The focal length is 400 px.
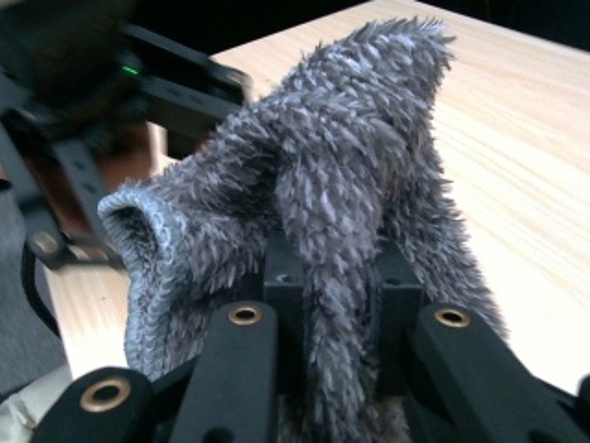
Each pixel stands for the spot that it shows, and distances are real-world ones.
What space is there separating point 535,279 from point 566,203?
0.08m

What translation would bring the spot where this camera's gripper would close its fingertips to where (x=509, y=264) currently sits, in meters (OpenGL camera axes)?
(0.138, -0.023, -0.160)

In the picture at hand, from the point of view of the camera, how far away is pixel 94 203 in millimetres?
141

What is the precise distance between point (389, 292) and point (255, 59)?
515mm

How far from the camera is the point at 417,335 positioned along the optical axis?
0.228 ft

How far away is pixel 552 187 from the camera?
1.053 ft

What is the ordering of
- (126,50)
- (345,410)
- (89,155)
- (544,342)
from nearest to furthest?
(345,410) < (89,155) < (126,50) < (544,342)

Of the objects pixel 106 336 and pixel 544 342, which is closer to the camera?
pixel 544 342

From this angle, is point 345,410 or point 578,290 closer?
point 345,410

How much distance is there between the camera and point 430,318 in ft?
0.23

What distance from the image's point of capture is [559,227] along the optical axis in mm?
292

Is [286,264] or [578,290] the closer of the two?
[286,264]

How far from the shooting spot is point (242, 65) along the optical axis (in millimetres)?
524

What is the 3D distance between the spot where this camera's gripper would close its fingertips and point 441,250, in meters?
0.03

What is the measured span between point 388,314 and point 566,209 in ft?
0.97

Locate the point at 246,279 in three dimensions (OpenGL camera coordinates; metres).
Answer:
(-0.011, -0.013, -0.087)

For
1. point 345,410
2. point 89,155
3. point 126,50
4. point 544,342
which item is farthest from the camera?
point 544,342

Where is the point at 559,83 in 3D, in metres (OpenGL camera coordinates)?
(0.280, 0.145, -0.428)

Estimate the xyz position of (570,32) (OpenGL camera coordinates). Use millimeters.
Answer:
(923, 633, -1355)

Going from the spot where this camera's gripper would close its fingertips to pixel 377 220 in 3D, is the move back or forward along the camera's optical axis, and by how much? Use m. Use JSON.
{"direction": "back", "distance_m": 0.030}

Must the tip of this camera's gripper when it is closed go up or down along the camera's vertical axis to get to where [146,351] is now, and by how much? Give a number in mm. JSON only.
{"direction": "down", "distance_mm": 23}

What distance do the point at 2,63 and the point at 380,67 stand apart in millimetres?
140

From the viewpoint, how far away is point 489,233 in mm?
293

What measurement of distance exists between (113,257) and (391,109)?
0.11m

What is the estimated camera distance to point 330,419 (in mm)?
73

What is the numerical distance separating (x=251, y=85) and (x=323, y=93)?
0.42 meters

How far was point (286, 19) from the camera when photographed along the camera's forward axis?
66.2 cm
